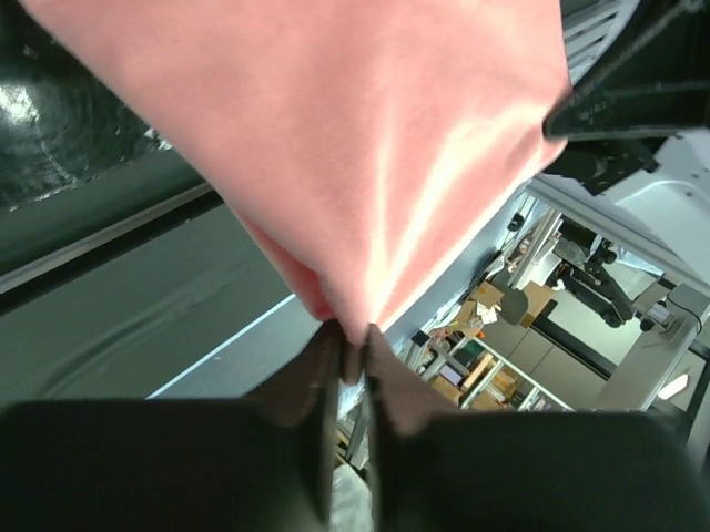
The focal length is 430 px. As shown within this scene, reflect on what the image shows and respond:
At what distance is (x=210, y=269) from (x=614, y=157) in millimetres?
338

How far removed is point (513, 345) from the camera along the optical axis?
206.50 inches

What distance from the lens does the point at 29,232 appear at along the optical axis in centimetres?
16.9

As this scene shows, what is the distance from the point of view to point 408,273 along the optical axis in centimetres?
16.7

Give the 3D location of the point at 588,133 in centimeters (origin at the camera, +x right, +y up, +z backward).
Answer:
(13.2, 7.8, -24.5)

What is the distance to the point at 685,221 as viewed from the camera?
1.203 ft

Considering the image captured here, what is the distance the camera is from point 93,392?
24.4 centimetres

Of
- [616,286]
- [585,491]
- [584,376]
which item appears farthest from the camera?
[584,376]

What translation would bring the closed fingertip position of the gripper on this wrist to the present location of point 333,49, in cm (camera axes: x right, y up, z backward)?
(-0.6, 9.7, -0.2)

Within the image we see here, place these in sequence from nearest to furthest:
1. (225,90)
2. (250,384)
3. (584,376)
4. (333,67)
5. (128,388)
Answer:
(250,384) → (225,90) → (333,67) → (128,388) → (584,376)

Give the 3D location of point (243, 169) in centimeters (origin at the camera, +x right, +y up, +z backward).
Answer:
(-3.2, 2.9, -12.3)

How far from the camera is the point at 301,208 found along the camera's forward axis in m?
0.129

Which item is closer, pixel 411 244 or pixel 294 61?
pixel 294 61

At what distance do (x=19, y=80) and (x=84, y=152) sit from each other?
1.28 inches

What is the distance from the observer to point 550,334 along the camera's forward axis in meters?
5.334

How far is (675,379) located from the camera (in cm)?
86.1

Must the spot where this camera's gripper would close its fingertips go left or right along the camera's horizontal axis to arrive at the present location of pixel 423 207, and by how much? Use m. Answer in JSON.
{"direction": "right", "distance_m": 0.029}

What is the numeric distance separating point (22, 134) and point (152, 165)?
0.052 meters

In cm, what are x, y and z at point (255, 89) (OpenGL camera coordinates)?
(-3.0, 5.5, -12.9)

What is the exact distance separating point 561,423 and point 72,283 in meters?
0.215

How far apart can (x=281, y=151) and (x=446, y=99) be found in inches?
3.59

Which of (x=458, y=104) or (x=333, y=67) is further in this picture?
(x=458, y=104)

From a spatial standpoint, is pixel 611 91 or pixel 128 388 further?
pixel 128 388

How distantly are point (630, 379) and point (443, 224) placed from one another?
0.977 metres

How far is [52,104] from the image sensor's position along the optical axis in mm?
149

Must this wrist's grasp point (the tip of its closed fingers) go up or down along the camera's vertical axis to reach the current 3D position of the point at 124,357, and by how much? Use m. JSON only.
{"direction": "down", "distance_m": 0.031}

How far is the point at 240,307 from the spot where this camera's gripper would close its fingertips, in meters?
0.179
